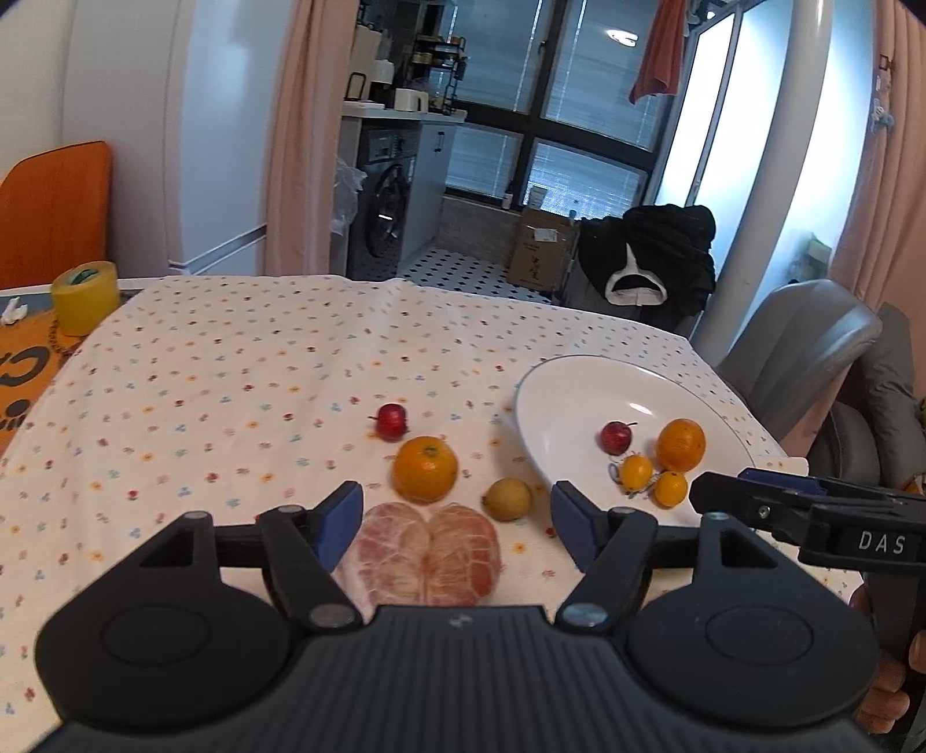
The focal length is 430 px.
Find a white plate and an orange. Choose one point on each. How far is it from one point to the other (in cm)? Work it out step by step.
White plate: at (564, 401), depth ≈ 33.7 cm
Orange: at (426, 466), depth ≈ 24.3 cm
Offset across the image ≈ 10.8 cm
Depth offset = 33.7 − 24.3 = 9.4 cm
Total distance = √(offset across the image² + depth offset²) = √(10.8² + 9.4²) = 14.3 cm
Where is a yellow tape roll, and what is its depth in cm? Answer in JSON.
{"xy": [94, 304], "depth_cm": 30.7}
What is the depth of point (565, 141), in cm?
233.8
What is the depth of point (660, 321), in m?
1.16
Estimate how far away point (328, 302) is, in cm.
43.1
